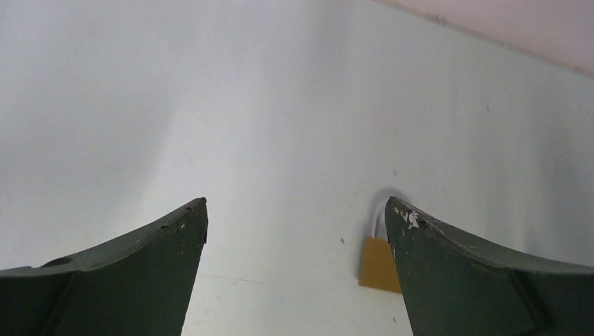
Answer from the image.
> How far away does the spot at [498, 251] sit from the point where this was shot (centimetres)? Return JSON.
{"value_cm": 8.1}
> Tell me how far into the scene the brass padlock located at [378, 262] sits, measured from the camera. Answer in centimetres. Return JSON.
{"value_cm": 30.5}
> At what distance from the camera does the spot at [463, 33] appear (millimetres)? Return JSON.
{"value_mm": 444}
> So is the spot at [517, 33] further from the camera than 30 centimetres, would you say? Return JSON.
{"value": true}
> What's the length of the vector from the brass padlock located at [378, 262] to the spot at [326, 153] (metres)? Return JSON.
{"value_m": 0.128}
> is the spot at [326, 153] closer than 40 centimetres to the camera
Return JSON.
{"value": true}
